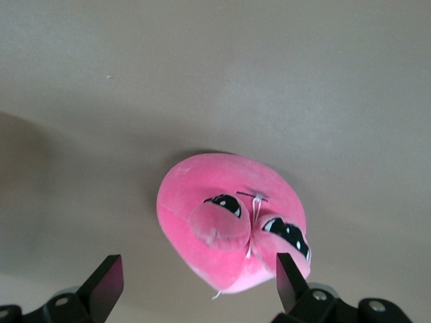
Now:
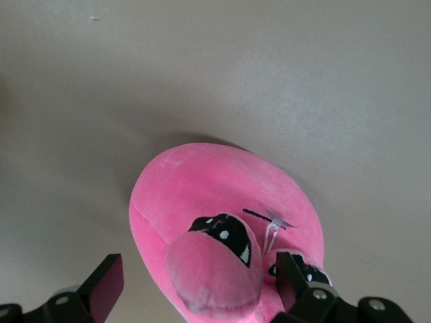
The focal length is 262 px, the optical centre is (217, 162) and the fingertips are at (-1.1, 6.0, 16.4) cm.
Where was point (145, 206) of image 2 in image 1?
[169, 202]
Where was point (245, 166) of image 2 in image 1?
[235, 164]
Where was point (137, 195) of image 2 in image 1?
[162, 196]
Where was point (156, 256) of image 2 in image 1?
[182, 233]
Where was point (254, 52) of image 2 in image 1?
[231, 82]
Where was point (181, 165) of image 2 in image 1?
[190, 171]
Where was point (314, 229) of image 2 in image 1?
[292, 202]
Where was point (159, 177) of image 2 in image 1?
[176, 181]
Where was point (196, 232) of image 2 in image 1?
[205, 202]
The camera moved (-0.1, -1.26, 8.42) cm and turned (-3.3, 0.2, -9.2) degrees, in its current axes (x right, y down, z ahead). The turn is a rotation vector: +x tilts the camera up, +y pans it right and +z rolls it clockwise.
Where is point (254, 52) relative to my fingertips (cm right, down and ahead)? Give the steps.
Same point in image 1: (231, 82)
Lens distortion: small
Without the rotation = (231, 82) rotated by (3.3, -0.2, 9.2) degrees = (244, 69)
Shift in y = 69 - 52 = 17 px
Pixels from centre = 69 - 162 = -93 px
Depth = (focal length * move down - pixels from centre * move ahead) / shift = (262 * (-1.26) - (-93) * 8.42) / 17 = (-330.12 - (-783.06)) / 17 = 452.94 / 17 = 26.6 cm
Right of the camera: about 3.9 cm
Down from the camera: about -11.3 cm
Offset = (right, down, depth) - fingertips = (3.9, -11.3, 26.6) - (-1.1, 6.0, 16.4) = (5.0, -17.3, 10.2) cm
Between the fingers? no
